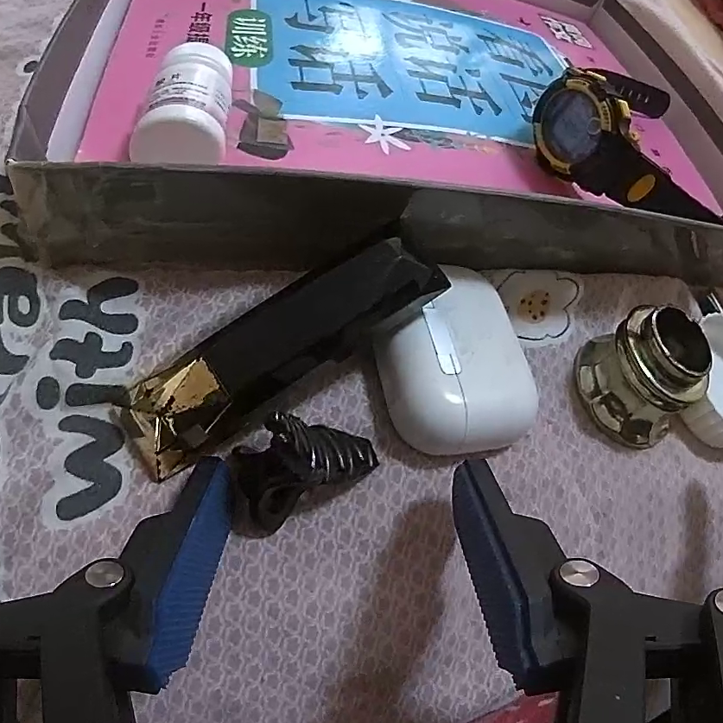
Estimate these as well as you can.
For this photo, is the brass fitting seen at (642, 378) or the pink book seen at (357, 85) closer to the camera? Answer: the brass fitting
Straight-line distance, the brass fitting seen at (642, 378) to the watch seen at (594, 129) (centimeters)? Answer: 9.0 centimeters
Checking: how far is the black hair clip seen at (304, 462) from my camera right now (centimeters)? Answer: 11.4 centimeters
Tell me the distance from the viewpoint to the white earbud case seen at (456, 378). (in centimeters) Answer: 13.4 centimeters
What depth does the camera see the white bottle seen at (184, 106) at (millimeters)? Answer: 128 millimeters
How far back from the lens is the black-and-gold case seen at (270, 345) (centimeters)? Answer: 11.8 centimeters
